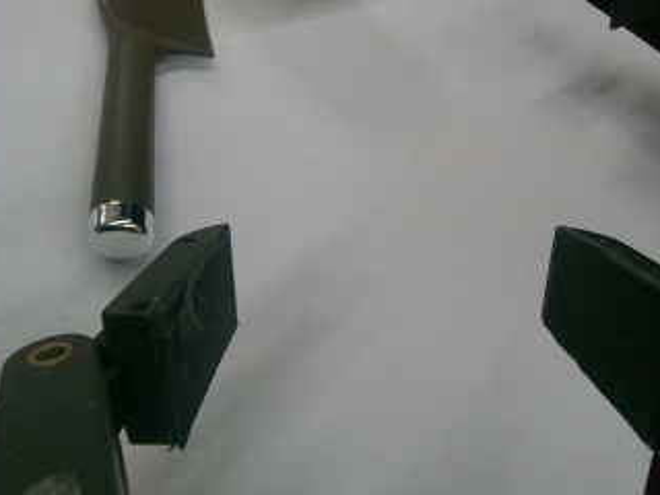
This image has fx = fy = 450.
The spatula at pixel (126, 133) is how far from the camera? (Unit: millimetres) No need to be exact.
=> 160 millimeters
Tell me the distance from the viewpoint to point (184, 56). (Unit: millimetres) No need to be exact.
=> 219 millimeters
Are the camera and point (557, 108) separated by more than 100 millimeters?
=> Yes
What's the range from the camera to point (479, 333)? (Unit: millimetres) No need to be exact.
=> 187 millimeters
Of the two, point (114, 194) and point (386, 73), which one is farther back?
=> Point (386, 73)
How far does the camera sit from point (335, 467)? (Unit: millimetres) No need to be exact.
=> 139 millimeters
Please tell me the depth of point (13, 343) as seen from the camera. (Unit: millimetres) No need to be exact.
=> 129 millimeters
